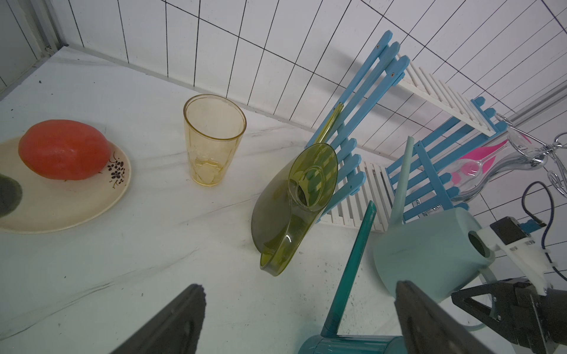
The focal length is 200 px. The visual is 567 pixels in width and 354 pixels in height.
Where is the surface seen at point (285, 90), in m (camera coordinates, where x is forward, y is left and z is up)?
(0.523, 0.011, 0.213)

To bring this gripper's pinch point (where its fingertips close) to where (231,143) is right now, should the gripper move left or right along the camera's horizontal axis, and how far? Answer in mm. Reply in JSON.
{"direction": "left", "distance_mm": 82}

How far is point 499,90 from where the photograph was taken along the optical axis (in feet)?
1.829

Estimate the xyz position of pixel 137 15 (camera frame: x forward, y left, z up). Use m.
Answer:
(0.382, 0.294, 0.292)

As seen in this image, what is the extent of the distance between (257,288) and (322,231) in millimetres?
176

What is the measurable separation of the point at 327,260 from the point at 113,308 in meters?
0.335

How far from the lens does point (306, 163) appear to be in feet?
1.034

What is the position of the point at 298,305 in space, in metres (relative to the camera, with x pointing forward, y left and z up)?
(0.336, -0.014, -0.204)

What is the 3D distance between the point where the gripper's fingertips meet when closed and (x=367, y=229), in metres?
0.214

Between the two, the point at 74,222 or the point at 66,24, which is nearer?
the point at 74,222

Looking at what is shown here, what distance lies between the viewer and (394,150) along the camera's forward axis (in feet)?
2.442

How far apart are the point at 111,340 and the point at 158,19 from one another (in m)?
0.496

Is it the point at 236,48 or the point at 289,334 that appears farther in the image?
the point at 236,48

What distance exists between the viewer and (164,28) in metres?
0.402

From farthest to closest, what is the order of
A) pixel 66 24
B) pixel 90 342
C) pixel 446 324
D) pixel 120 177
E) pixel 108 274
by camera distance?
1. pixel 66 24
2. pixel 120 177
3. pixel 108 274
4. pixel 90 342
5. pixel 446 324

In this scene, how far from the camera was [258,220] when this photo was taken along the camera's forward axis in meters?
0.338

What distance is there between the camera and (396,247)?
38.5 cm

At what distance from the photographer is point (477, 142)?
42.5cm

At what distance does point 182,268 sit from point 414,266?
38.6 centimetres

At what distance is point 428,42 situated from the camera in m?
0.456

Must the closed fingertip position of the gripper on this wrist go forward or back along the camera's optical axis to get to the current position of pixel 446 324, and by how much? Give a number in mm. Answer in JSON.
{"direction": "back", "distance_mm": 31}

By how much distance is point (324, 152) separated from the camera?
0.316 metres

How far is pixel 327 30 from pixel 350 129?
22.0 cm

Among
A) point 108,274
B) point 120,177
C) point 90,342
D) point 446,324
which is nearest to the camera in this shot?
point 446,324

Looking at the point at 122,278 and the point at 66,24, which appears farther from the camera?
the point at 66,24

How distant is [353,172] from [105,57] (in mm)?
561

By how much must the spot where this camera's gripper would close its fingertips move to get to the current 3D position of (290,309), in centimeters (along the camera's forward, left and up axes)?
(23.2, -0.1, -15.4)
